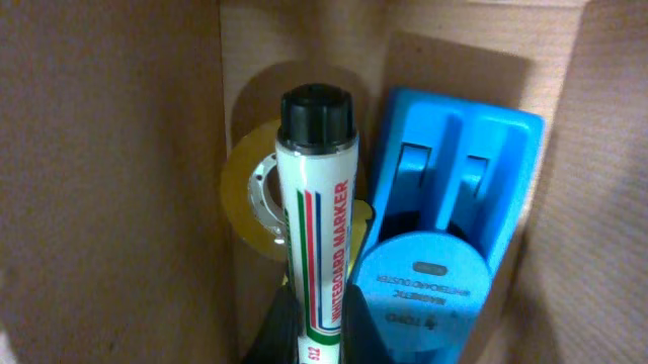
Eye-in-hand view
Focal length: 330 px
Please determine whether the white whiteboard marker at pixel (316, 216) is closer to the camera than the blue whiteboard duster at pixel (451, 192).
yes
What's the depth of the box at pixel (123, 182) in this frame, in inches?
Roughly 2.7in.
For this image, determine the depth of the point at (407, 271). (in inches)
I'd estimate 4.6in.
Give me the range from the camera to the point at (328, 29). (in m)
0.121m, roughly.
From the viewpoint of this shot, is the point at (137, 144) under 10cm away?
yes
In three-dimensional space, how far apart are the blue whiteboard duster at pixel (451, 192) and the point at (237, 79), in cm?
approx 8.9cm
